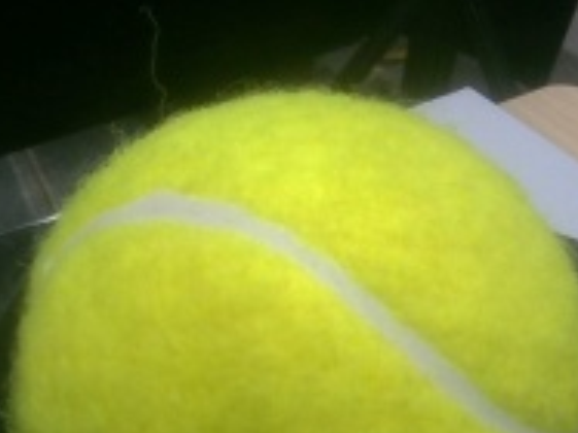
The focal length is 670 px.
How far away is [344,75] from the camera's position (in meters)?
1.462

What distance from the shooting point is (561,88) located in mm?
497

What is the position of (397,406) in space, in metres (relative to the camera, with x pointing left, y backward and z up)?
(-0.008, -0.049, -0.014)

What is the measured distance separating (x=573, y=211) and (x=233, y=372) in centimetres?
35.7

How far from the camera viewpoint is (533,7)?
1314 mm

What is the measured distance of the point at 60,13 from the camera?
1039 millimetres

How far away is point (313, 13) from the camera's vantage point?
1320 mm

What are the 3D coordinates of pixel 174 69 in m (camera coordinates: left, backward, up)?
(0.216, -1.245, 0.275)

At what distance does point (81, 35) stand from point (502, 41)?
32.59 inches

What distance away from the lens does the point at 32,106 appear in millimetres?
1138

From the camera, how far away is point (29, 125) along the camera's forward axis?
116.2cm

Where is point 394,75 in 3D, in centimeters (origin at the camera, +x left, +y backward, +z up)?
(-24.2, -161.2, 33.0)

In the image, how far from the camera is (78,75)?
1143mm

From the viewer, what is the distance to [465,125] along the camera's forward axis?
16.53 inches
